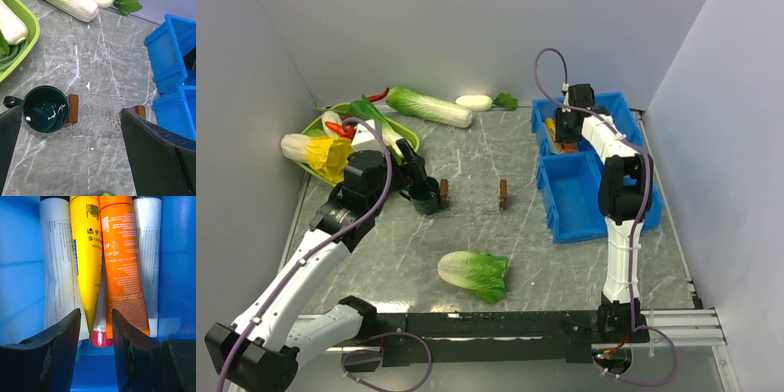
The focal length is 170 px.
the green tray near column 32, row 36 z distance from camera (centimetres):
39.0
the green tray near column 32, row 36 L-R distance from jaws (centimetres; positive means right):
-10.1
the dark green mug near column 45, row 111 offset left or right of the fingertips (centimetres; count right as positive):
-6.9
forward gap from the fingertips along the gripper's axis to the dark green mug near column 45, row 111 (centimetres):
13.2
